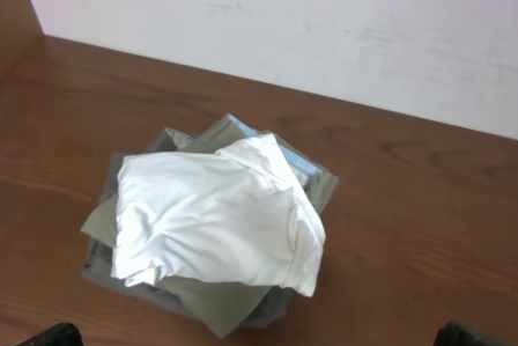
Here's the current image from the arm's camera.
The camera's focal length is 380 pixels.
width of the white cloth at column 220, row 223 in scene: 0.247 m
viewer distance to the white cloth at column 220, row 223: 0.458 m
